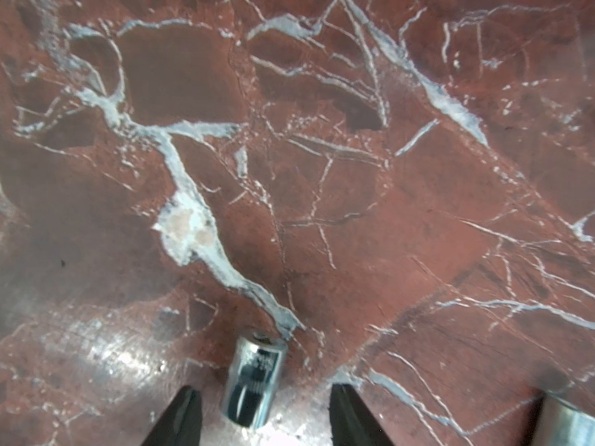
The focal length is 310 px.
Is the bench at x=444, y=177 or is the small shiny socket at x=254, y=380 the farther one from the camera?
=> The bench.
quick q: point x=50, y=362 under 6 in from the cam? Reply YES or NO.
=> YES.
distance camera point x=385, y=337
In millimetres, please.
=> 126 mm.
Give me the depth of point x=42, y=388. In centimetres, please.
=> 9.9 cm.
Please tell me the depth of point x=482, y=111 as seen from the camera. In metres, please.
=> 0.134 m.
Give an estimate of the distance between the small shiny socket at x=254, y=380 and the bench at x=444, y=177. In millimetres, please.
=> 103 mm.
